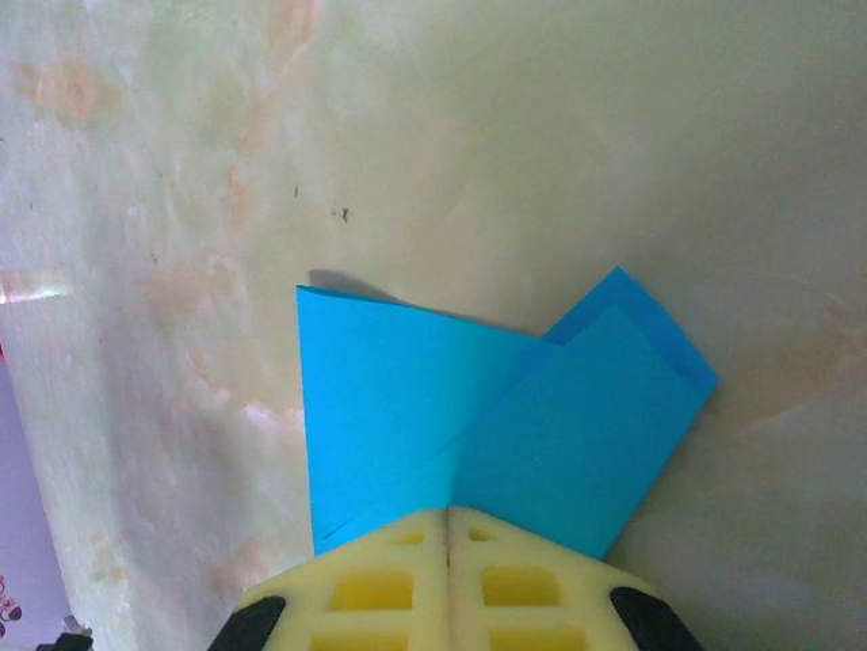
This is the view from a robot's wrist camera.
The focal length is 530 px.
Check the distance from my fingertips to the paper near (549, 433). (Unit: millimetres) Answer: 30mm
